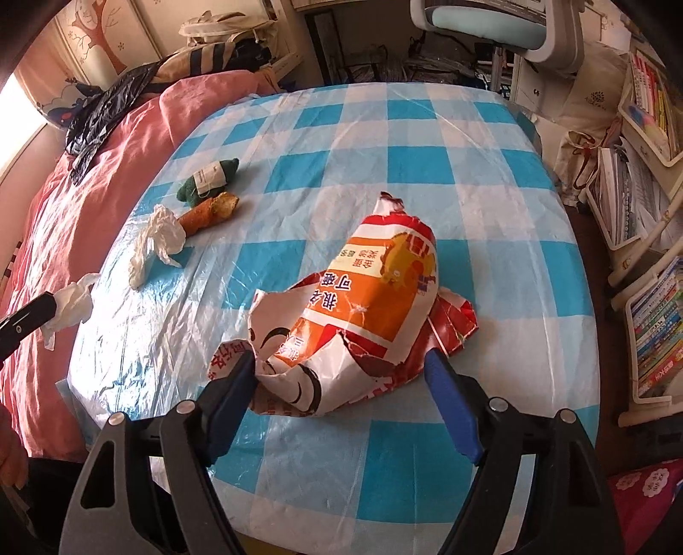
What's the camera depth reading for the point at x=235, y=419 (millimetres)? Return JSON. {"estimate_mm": 81}
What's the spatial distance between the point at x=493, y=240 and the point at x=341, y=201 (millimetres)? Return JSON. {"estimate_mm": 115}
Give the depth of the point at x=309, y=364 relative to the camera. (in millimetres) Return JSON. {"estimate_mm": 111}
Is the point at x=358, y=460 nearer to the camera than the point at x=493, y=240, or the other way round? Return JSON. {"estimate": "point at x=358, y=460"}
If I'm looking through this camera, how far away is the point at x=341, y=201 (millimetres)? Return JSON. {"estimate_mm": 195}
